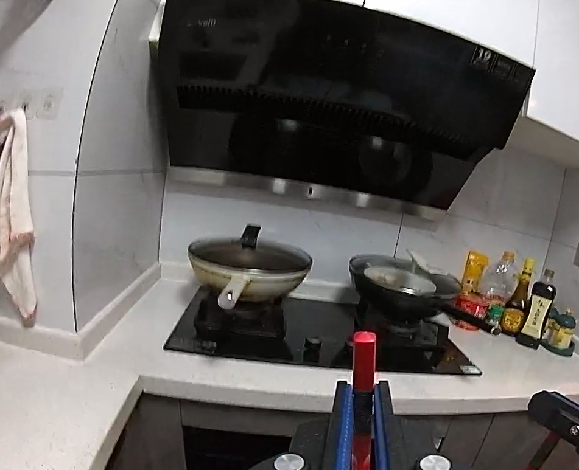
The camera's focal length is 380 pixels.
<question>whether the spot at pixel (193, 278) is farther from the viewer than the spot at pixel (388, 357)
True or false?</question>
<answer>True.</answer>
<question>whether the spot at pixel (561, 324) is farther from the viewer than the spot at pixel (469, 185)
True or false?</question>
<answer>False.</answer>
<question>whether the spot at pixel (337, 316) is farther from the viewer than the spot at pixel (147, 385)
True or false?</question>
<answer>True.</answer>
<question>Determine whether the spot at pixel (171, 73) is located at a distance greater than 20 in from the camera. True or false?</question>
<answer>True.</answer>
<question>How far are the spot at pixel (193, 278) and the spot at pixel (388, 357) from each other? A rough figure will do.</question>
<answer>27 in.</answer>
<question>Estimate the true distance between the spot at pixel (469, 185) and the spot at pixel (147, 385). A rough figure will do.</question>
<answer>46 in.</answer>
